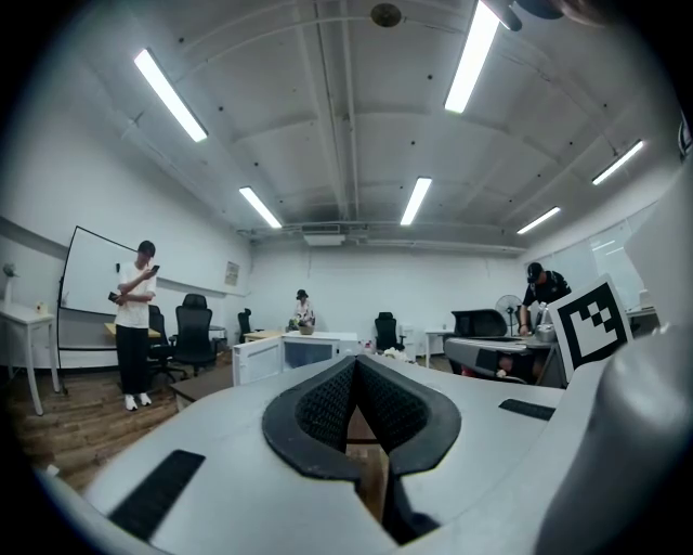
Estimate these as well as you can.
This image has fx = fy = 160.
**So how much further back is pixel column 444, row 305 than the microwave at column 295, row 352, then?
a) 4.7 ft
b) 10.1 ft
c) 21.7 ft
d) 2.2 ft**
b

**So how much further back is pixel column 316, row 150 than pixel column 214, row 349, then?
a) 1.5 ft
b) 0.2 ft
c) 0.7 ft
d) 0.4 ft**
a

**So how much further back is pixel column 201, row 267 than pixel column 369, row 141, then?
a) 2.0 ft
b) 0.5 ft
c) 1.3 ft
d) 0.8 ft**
a

